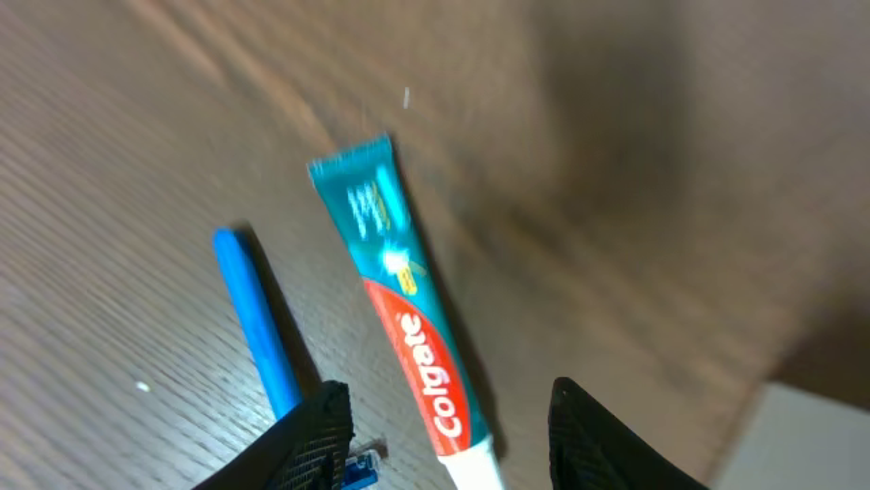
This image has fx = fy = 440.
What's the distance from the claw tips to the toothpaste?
4.2 inches
